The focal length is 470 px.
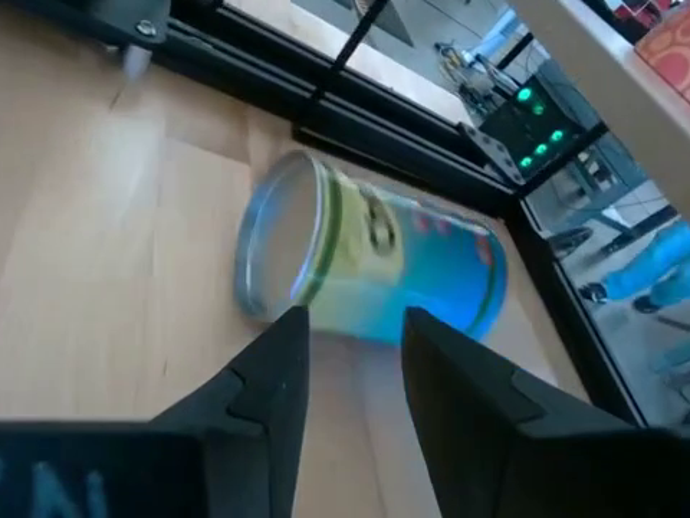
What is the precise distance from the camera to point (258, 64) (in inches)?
11.17

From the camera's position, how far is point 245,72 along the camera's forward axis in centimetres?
27.4

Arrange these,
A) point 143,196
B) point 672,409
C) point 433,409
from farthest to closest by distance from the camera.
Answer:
point 672,409 > point 143,196 > point 433,409

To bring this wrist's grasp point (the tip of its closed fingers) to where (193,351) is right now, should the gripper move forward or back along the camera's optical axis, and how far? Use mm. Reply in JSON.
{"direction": "forward", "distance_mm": 54}

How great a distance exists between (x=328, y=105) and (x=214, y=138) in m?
0.091

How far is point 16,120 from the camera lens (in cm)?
17.7

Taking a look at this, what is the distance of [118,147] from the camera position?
0.656ft

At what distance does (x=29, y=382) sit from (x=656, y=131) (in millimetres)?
180

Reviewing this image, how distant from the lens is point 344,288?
0.166 metres

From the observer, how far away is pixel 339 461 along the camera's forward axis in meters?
0.173

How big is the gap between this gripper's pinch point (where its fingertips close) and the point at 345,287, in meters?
0.056

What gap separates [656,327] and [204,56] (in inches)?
136.34

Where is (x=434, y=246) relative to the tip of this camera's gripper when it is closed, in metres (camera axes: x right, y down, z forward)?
(0.032, -0.023, 0.074)

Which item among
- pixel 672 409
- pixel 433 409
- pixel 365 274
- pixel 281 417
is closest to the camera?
pixel 281 417

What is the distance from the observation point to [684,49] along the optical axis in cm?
23.4

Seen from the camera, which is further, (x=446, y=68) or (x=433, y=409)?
(x=446, y=68)

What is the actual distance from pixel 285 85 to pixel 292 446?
0.253 metres

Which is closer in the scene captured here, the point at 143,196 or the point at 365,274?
the point at 365,274

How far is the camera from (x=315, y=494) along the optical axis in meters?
0.160

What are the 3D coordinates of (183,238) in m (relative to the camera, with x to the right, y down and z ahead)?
(-0.069, -0.009, 0.191)

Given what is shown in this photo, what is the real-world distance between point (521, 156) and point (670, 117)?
3455 millimetres

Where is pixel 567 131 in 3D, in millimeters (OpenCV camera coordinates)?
(1435, -828, 3080)

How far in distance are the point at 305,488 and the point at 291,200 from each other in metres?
0.104

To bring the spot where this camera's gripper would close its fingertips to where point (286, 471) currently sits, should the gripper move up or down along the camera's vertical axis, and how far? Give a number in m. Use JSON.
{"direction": "down", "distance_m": 0.017}

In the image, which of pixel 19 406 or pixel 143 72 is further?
pixel 143 72

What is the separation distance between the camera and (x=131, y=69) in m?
0.235

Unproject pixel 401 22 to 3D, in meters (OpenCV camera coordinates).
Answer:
(0.483, -2.048, 4.004)
